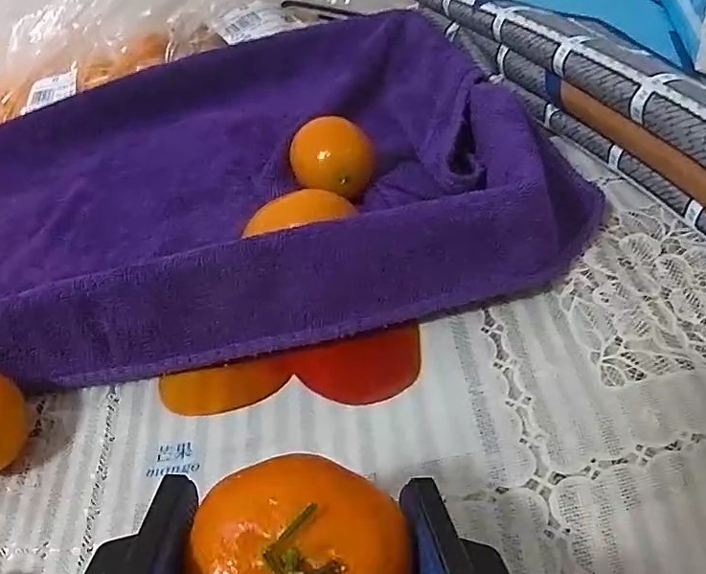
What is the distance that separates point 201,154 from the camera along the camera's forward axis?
0.285 m

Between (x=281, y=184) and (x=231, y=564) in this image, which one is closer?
(x=231, y=564)

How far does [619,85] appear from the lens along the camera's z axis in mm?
194

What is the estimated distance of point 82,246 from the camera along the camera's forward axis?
0.245 metres

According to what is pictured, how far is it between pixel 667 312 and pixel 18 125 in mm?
365

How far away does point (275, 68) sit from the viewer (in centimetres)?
31.8

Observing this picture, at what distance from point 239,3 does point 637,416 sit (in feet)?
1.182

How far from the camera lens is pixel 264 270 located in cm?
16.5

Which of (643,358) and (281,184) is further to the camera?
(281,184)

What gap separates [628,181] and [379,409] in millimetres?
144

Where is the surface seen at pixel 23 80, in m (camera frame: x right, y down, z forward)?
(-0.259, -0.173, 0.401)

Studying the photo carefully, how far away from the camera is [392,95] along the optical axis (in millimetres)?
279

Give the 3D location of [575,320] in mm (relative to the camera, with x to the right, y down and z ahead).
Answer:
(67, 9, 170)

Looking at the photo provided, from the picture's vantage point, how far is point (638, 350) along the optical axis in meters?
0.156

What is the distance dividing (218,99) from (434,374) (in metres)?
0.230

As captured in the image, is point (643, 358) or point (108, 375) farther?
point (108, 375)

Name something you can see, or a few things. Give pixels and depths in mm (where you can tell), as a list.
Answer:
- stemmed mandarin [302,563]: 90 mm
- lace tablecloth [623,381]

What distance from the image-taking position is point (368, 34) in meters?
0.307
